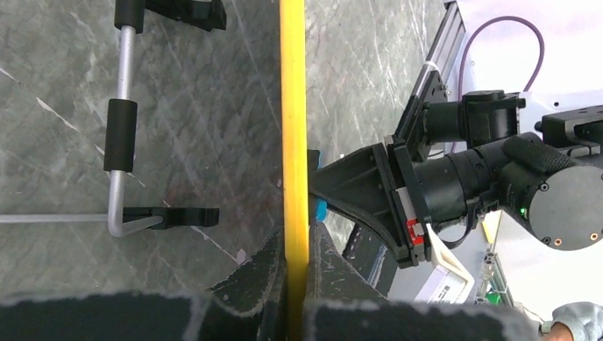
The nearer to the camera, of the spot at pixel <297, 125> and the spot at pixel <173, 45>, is the spot at pixel <297, 125>.
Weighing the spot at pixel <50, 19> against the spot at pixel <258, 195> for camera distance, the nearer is the spot at pixel <50, 19>.
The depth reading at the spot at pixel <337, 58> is 44 cm.
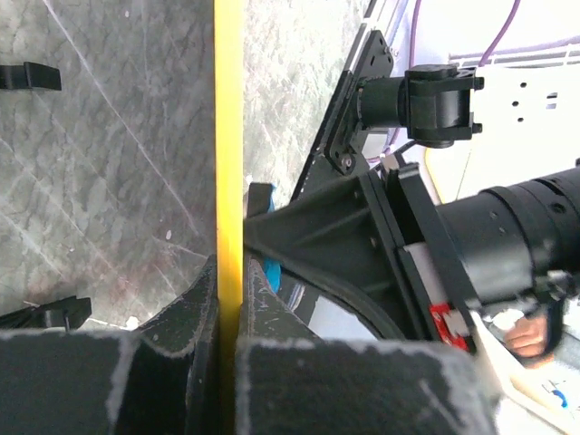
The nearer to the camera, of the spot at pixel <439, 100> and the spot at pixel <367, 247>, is the spot at pixel <367, 247>.
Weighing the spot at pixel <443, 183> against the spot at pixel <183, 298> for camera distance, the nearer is the spot at pixel <183, 298>.
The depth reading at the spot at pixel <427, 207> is 19 cm.
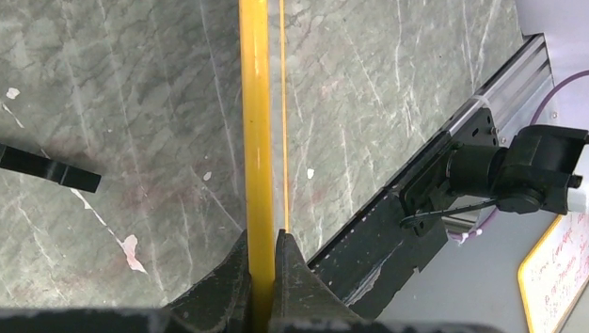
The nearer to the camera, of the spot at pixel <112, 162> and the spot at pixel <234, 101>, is the spot at pixel <112, 162>.
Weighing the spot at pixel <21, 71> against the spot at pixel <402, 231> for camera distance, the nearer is the spot at pixel <21, 71>.
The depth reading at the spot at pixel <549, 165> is 40 cm.
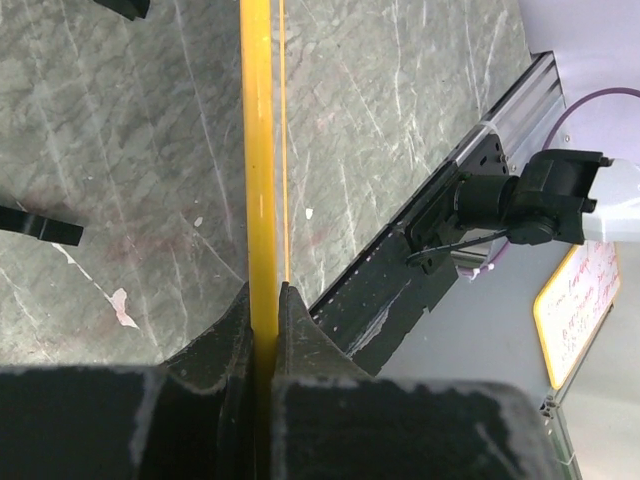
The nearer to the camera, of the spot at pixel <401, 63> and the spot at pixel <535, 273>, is the spot at pixel <401, 63>.
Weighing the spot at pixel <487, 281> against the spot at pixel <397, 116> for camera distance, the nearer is the spot at pixel <397, 116>.
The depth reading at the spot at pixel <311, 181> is 39 cm.
